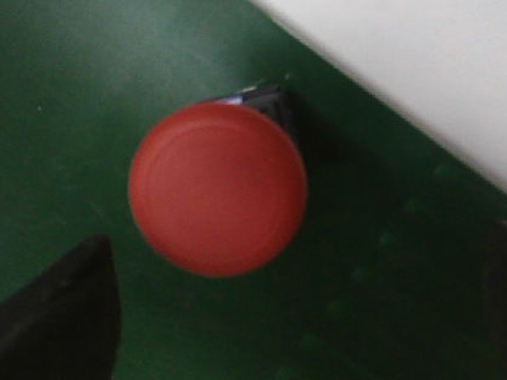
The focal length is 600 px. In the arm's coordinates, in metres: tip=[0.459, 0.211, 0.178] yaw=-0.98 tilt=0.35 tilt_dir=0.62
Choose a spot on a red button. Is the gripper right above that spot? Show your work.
Red button: at (217, 175)
Going straight down, the gripper lands at: (311, 208)
Gap right in the image ≈ -0.018 m
Gap up in the image ≈ 0.020 m
Image right, in the arm's axes = (cos(yaw), sin(yaw)) = (cos(-0.98), sin(-0.98)) = (0.557, -0.830)
Image up, in the arm's axes = (-sin(yaw), cos(yaw)) = (0.830, 0.557)
Move = gap right * image right + gap up * image up = -0.018 * (0.557, -0.830) + 0.020 * (0.830, 0.557) = (0.007, 0.026) m
Target = tip + move = (0.459, 0.211) + (0.007, 0.026) = (0.466, 0.237) m
Distance to move = sqrt(0.007^2 + 0.026^2) = 0.027 m
Lined up (within 0.02 m)? 0.027 >= 0.02, so no
